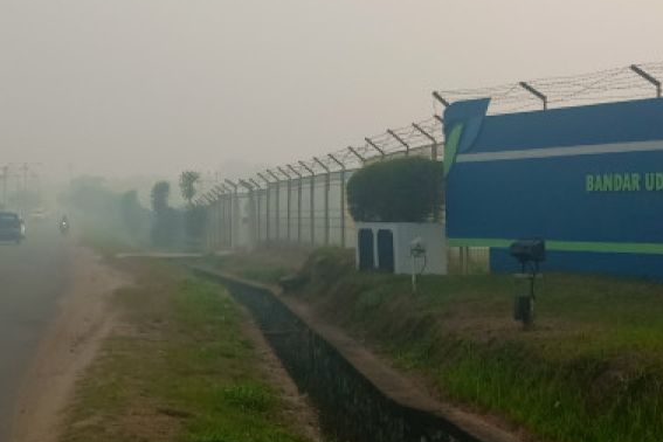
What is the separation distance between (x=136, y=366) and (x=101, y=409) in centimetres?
284

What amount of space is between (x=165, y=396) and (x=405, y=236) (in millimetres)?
9347

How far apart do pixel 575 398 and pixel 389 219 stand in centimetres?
1198

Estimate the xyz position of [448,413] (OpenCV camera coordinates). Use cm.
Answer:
(88, 145, 944)

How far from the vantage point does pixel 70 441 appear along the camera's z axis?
878cm

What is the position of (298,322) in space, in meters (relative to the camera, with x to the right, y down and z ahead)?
(-0.54, 1.63, 20.00)

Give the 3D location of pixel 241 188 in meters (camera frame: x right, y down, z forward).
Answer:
(-3.53, -1.26, 47.88)

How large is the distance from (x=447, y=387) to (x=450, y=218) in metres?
8.75

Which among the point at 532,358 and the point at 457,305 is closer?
the point at 532,358

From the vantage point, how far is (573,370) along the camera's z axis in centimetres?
987

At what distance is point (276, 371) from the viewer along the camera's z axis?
1533 centimetres

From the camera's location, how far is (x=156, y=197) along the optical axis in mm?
66738

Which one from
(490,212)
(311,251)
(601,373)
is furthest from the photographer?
(311,251)

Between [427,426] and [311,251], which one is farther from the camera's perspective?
[311,251]

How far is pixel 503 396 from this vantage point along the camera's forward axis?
10142 millimetres

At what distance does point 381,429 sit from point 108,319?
8432mm

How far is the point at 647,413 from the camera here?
844 centimetres

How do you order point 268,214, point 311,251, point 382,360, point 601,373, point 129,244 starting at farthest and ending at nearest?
point 129,244, point 268,214, point 311,251, point 382,360, point 601,373

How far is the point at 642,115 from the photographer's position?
51.3ft

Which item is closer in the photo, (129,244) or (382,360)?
(382,360)

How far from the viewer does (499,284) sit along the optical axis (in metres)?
16.3

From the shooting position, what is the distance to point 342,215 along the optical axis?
27717mm

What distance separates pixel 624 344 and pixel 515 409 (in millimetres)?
1020
